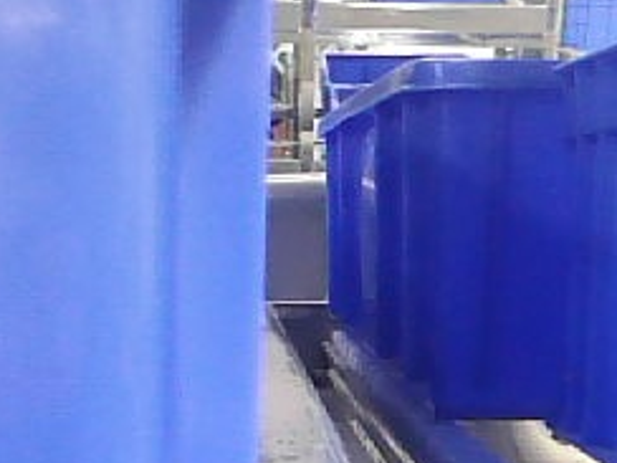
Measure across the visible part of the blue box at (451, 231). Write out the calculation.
Physical size ≈ 16.6 cm
Edges: (442, 63), (462, 416)
Apparent size = sqrt((462 - 442)^2 + (416 - 63)^2) = 354 px
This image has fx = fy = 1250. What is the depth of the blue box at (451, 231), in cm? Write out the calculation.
Depth = focal length * physical size / apparent size = 1250 * 16.6 / 354 = 58.6 cm
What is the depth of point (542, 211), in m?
0.58
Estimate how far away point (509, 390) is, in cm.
60.1
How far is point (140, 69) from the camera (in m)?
0.15
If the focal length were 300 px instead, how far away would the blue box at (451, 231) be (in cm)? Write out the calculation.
Depth = focal length * physical size / apparent size = 300 * 16.6 / 354 = 14.1 cm
